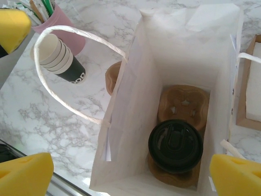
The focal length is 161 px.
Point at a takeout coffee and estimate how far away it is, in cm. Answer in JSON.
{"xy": [175, 145], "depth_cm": 25.3}
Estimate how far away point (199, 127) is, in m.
0.336
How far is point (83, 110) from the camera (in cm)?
49.7
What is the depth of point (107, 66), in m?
0.530
